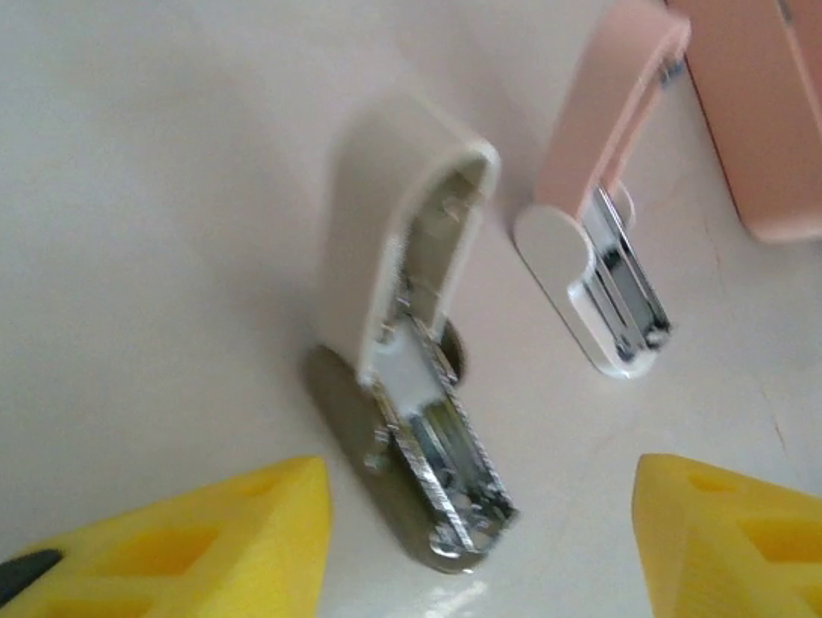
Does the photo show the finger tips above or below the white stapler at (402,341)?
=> Below
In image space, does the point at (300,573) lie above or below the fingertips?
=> Below
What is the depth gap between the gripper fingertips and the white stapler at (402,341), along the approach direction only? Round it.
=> 4cm
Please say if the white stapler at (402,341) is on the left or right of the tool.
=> Left
